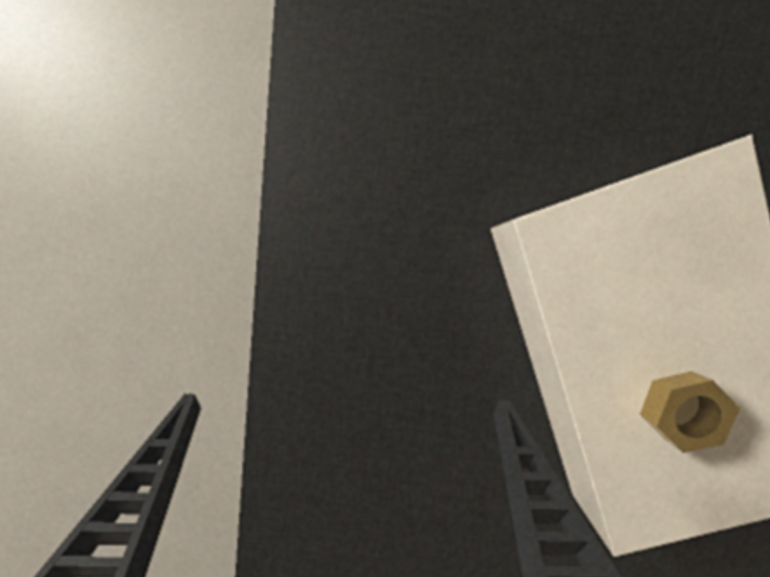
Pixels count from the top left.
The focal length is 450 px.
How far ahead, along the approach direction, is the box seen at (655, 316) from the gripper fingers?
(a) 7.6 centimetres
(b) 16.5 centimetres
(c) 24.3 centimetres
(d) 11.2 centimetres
a
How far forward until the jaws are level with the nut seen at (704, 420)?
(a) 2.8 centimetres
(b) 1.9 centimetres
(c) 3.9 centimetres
c
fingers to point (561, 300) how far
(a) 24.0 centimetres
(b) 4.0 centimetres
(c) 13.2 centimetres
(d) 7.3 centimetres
c
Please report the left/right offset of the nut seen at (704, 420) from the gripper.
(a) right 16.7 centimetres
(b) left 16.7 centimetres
a
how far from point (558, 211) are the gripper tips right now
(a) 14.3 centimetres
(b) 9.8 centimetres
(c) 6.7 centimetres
a
